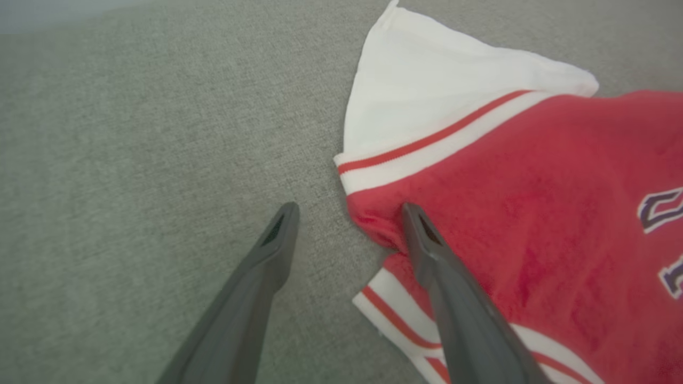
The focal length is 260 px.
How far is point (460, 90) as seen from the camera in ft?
0.464

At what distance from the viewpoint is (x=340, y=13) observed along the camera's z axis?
0.161 metres

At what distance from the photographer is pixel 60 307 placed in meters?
0.075

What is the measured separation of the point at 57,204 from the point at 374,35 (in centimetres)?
16.4

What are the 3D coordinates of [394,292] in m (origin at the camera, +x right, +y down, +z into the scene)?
(0.020, 0.034, 0.095)

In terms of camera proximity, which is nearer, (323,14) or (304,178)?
(304,178)

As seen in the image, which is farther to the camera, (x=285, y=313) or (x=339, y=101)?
(x=339, y=101)

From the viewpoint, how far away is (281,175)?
4.21 inches

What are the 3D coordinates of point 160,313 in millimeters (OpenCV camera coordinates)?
(-58, 36, 80)

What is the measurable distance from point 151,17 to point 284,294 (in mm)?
166

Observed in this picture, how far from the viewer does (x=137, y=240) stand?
87 millimetres

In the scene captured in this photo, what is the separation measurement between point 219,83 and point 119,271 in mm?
90

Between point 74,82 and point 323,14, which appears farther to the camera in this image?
point 323,14

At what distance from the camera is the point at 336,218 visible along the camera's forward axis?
0.340 feet

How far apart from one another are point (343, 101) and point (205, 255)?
0.303ft

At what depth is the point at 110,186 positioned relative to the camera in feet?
0.303

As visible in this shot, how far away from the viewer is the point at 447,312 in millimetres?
68

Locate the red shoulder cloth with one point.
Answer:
[507,187]
